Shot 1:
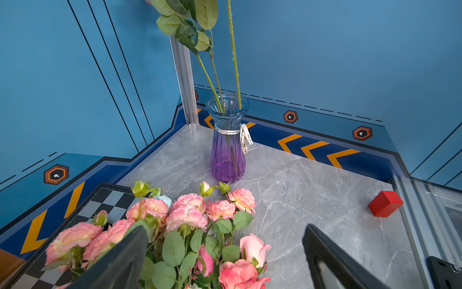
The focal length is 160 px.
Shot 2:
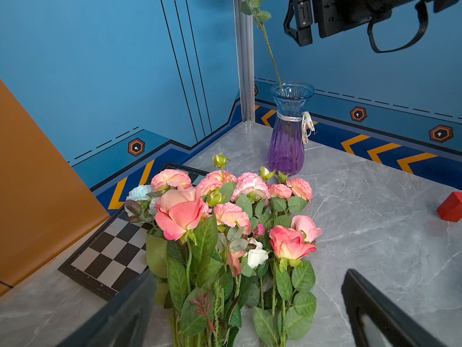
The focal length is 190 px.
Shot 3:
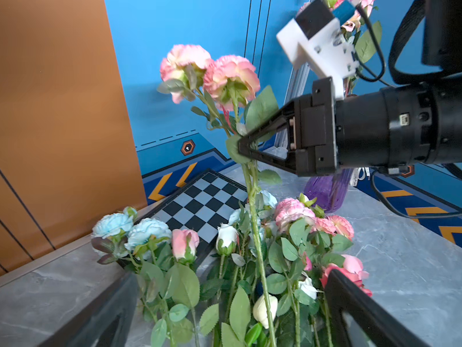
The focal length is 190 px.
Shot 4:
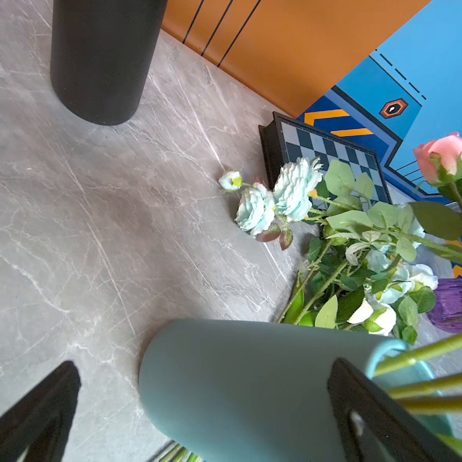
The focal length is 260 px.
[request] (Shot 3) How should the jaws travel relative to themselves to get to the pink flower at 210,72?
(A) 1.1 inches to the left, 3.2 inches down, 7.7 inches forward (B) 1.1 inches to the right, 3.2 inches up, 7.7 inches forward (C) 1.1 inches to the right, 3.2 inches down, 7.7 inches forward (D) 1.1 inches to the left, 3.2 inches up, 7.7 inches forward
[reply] D
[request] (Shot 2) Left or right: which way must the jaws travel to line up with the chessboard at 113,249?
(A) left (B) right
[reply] A
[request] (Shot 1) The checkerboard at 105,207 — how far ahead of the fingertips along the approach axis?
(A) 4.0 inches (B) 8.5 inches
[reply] B
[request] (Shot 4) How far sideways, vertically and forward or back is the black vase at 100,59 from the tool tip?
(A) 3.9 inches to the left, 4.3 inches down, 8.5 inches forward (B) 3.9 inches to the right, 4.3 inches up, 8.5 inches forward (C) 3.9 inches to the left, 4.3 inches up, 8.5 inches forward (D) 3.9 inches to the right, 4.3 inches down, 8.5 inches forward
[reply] C
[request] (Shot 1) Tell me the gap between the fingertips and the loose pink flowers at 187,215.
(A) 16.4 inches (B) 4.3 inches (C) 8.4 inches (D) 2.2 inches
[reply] C
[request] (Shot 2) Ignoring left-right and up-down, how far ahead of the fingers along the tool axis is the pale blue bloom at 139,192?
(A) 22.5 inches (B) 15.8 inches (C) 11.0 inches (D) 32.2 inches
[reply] C
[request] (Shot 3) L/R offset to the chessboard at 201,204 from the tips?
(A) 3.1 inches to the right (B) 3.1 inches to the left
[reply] B
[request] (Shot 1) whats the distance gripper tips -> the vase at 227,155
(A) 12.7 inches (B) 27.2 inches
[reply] A
